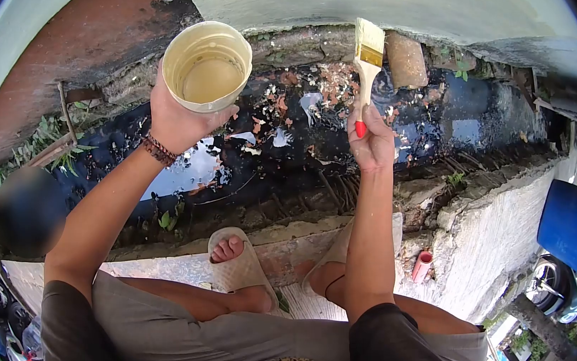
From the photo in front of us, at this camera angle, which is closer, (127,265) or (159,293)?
(159,293)

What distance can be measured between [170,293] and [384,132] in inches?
15.60

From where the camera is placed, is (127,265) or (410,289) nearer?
(127,265)

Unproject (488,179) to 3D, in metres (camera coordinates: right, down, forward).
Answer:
(0.825, -0.010, 0.615)

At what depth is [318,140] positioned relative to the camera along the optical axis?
0.722 m

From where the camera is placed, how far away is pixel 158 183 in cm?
68.5

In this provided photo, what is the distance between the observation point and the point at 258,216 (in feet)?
2.100

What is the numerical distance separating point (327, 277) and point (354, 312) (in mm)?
179

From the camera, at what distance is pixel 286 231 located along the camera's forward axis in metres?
0.526

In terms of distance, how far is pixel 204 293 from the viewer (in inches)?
12.38

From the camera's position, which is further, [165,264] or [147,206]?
[147,206]

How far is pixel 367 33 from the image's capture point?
0.855 feet

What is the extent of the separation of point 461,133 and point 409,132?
35.1cm

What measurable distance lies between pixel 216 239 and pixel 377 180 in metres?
0.363

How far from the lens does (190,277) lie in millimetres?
498

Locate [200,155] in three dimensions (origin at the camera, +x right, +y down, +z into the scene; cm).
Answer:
(-29.0, -8.2, 67.7)

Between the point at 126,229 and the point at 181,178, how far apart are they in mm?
316

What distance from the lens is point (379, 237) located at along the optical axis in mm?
311

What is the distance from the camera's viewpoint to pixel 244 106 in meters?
0.663

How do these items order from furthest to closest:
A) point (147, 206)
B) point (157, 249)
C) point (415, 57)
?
point (147, 206), point (157, 249), point (415, 57)

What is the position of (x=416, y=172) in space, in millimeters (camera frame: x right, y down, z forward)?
(488, -33, 736)

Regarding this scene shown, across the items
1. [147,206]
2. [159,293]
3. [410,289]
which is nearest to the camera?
[159,293]

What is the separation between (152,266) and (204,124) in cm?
47.1
